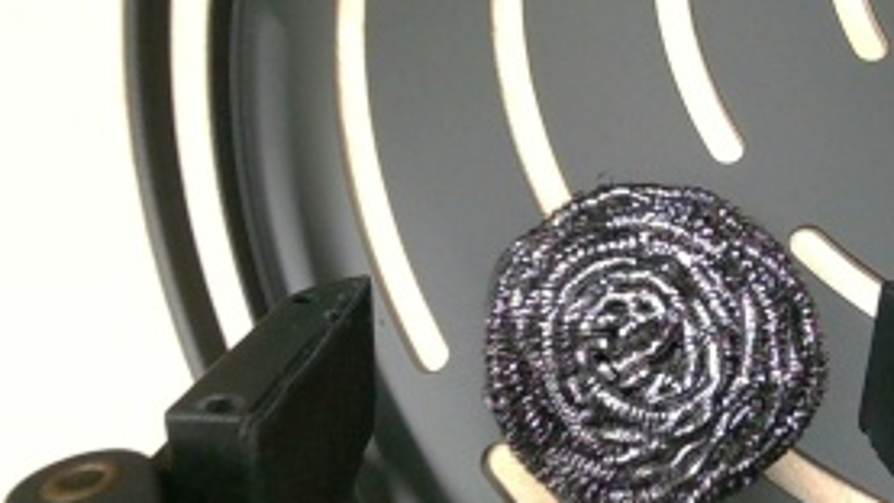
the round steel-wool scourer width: 5.5 centimetres
